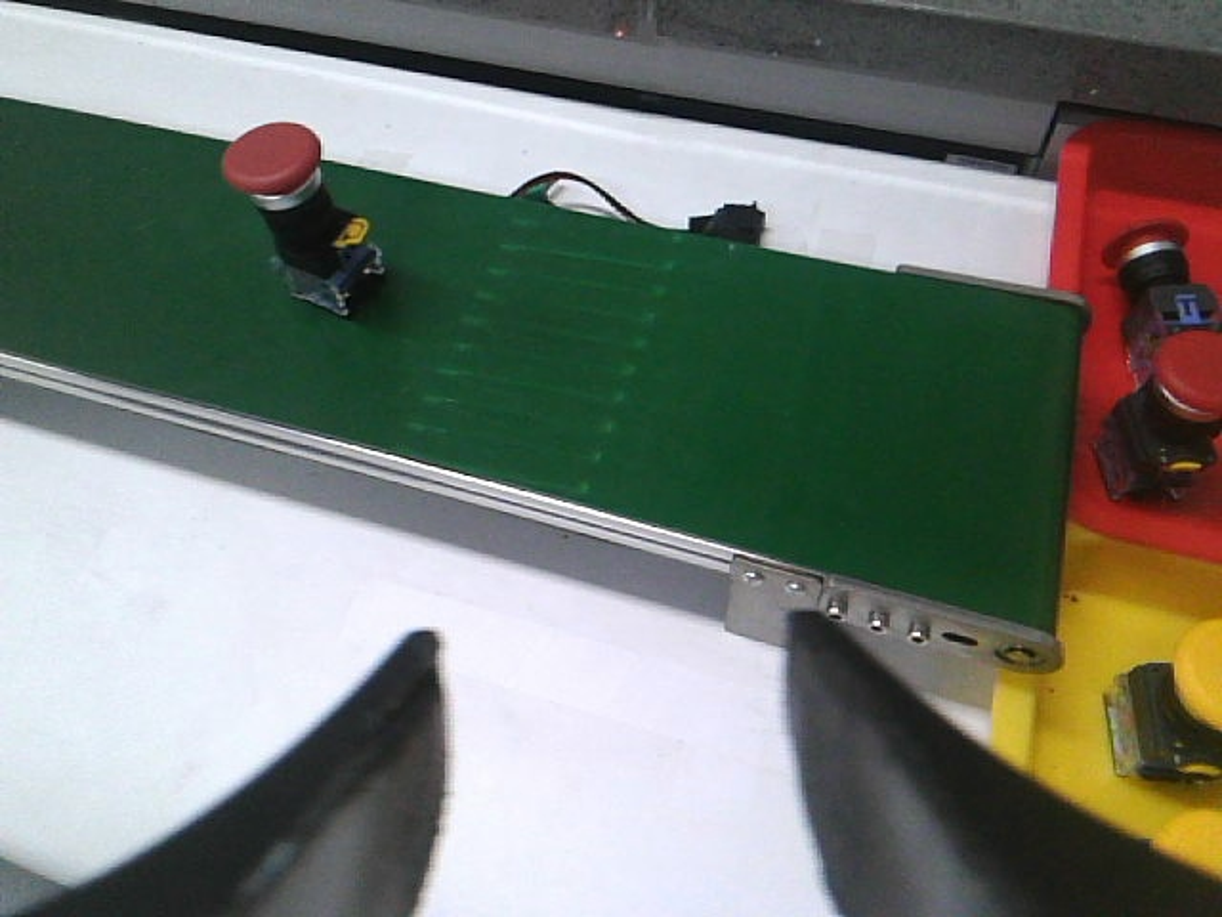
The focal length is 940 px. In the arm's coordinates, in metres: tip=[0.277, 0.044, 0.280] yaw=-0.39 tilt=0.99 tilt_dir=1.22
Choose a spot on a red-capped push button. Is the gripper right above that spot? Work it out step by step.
Red-capped push button: pixel (270, 161)
Where the gripper would land: below the image
Offset right in the image: about -0.135 m
Offset up in the image: about 0.250 m
Image right, in the arm's axes = (cos(yaw), sin(yaw)) = (cos(-0.39), sin(-0.39)) = (0.925, -0.380)
Image up, in the arm's axes = (-sin(yaw), cos(yaw)) = (0.380, 0.925)
Move = offset right * image right + offset up * image up = -0.135 * (0.925, -0.380) + 0.250 * (0.380, 0.925) = (-0.030, 0.283) m
New position = tip + move = (0.277, 0.044) + (-0.030, 0.283) = (0.247, 0.327) m
Distance to move = sqrt((-0.030)^2 + 0.283^2) = 0.285 m
Lined up (within 0.02 m)? 0.285 >= 0.02, so no
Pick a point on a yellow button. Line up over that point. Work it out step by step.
Yellow button: pixel (1198, 654)
Where the gripper would land: below the image
Offset right in the image: about 0.169 m
Offset up in the image: about 0.076 m
Image right, in the arm's axes = (cos(yaw), sin(yaw)) = (cos(-0.39), sin(-0.39)) = (0.925, -0.380)
Image up, in the arm's axes = (-sin(yaw), cos(yaw)) = (0.380, 0.925)
Move = offset right * image right + offset up * image up = 0.169 * (0.925, -0.380) + 0.076 * (0.380, 0.925) = (0.185, 0.006) m
New position = tip + move = (0.277, 0.044) + (0.185, 0.006) = (0.462, 0.050) m
Distance to move = sqrt(0.185^2 + 0.006^2) = 0.185 m
Lined up already (within 0.02 m)? 0.185 >= 0.02, so no
